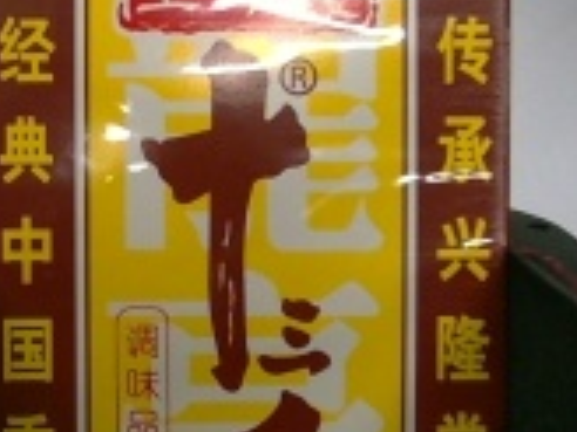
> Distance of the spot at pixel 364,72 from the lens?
Roughly 8.0 centimetres from the viewpoint.
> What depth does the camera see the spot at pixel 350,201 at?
About 8.0 centimetres from the camera.
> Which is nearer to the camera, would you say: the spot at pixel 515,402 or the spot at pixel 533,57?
That's the spot at pixel 515,402.
